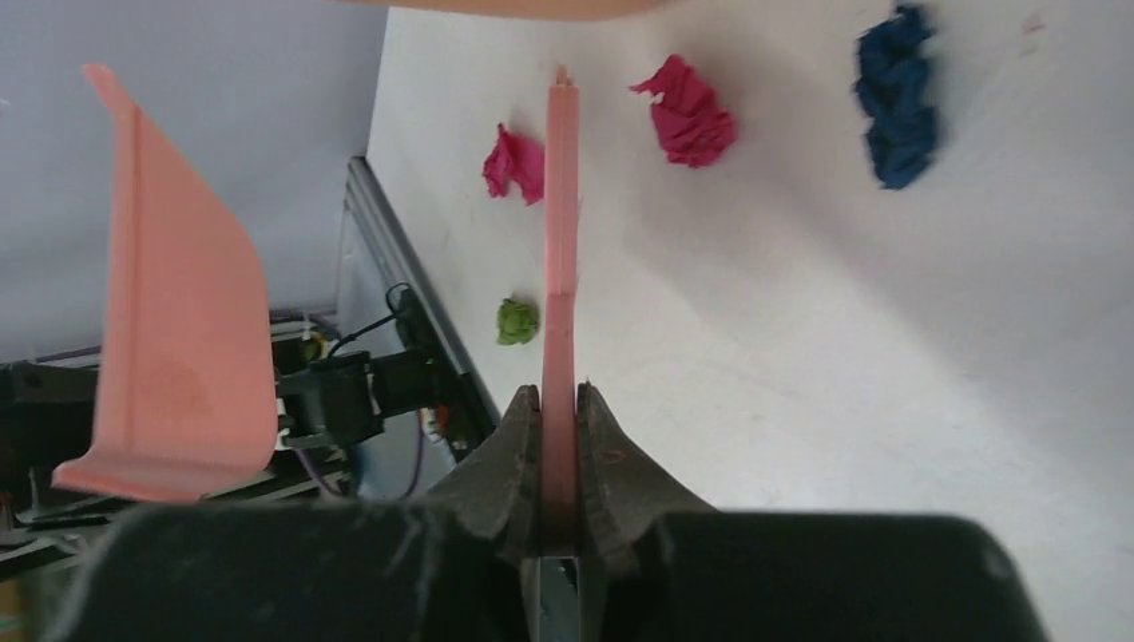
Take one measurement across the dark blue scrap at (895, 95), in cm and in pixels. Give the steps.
Real size ≈ 2.3 cm
Edge pixels: (858, 98), (927, 94)
Size in pixels = √((927 − 858)² + (98 − 94)²) = 69 px
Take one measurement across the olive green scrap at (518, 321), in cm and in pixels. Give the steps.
Real size ≈ 3.7 cm
Edge pixels: (518, 296), (518, 344)
Size in pixels = 344 − 296 = 48 px
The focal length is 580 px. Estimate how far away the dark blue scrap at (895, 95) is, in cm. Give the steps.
Distance from the camera = focal length × real size ÷ size in pixels = 580 × 2.3 ÷ 69 = 19.3 cm
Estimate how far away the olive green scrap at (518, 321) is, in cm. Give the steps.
Distance from the camera = focal length × real size ÷ size in pixels = 580 × 3.7 ÷ 48 = 44.7 cm
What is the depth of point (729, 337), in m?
0.29
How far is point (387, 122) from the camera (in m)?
0.61
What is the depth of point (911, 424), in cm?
22.4
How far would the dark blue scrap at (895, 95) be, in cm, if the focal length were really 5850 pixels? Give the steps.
Distance from the camera = focal length × real size ÷ size in pixels = 5850 × 2.3 ÷ 69 = 195.0 cm
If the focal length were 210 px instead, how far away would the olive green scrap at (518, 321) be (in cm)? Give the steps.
Distance from the camera = focal length × real size ÷ size in pixels = 210 × 3.7 ÷ 48 = 16.2 cm
